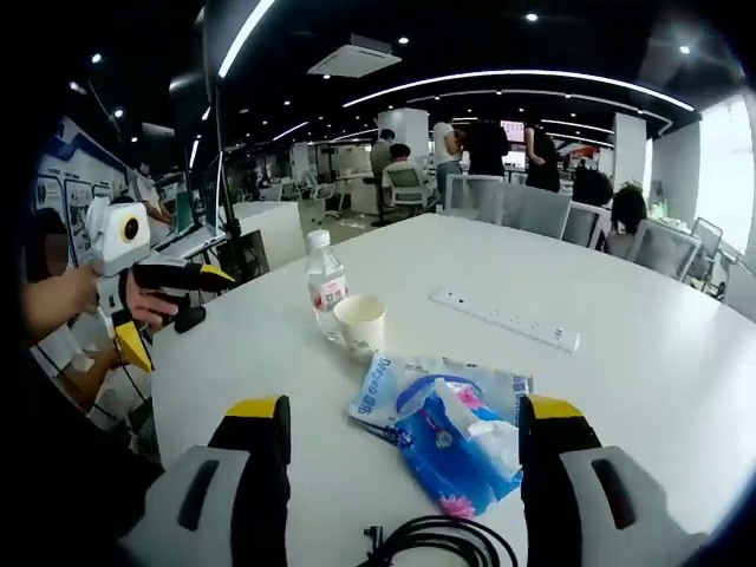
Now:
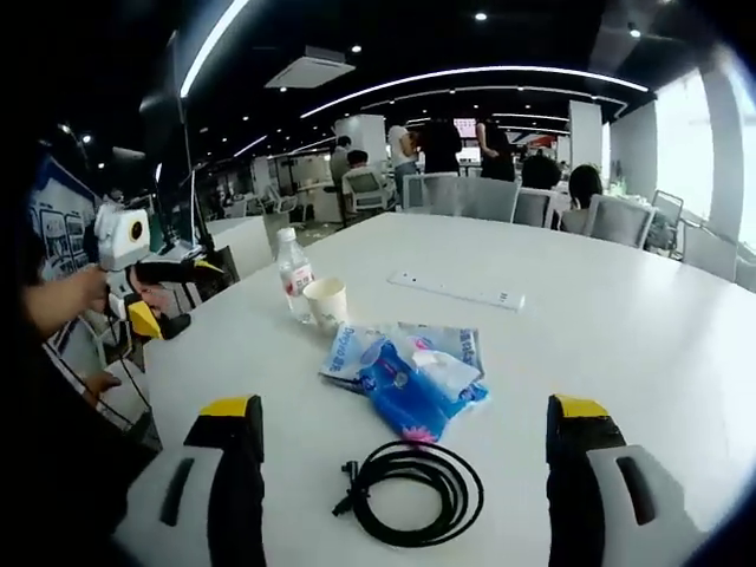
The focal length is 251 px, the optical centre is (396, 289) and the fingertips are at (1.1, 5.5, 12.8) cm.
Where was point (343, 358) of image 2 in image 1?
[374, 397]
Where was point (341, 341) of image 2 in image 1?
[375, 376]
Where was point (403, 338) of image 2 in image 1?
[451, 387]
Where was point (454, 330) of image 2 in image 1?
[506, 375]
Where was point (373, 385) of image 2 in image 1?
[410, 442]
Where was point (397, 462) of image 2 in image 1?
[430, 533]
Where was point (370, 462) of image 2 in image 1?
[399, 533]
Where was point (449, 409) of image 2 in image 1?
[500, 487]
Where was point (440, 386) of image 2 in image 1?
[493, 461]
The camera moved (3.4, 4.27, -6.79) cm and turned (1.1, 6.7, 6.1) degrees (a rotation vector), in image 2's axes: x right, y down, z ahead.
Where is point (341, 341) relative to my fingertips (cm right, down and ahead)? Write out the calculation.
In image 1: (375, 376)
Lens distortion: small
With the camera's turn undone = (375, 376) rotated by (-1.1, -6.7, -6.1) degrees = (355, 386)
Disparity in y = 386 - 341 = 45 px
Pixels from centre = 386 - 289 = 97 px
Depth = (focal length · move down - pixels from centre · move ahead) / disparity = (251 · 4.27 - 97 · (-6.79)) / 45 = (1071.77 - (-658.63)) / 45 = 1730.4 / 45 = 38.5 cm
Right of the camera ≈ -8.7 cm
Down from the camera ≈ 8.4 cm
From the fingertips = (right, down, depth) - fingertips = (-8.7, 8.4, 38.5) - (1.1, 5.5, 12.8) = (-9.8, 2.9, 25.7) cm
Between the fingers? no
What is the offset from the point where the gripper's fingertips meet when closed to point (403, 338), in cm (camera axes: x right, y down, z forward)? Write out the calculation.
In image 1: (451, 387)
Lens distortion: too large to triangulate
Estimated depth ≈ 29.9 cm
Right of the camera ≈ 0.8 cm
Down from the camera ≈ 6.0 cm
From the fingertips = (right, down, depth) - fingertips = (0.8, 6.0, 29.9) - (1.1, 5.5, 12.8) = (-0.3, 0.5, 17.1) cm
Between the fingers? no
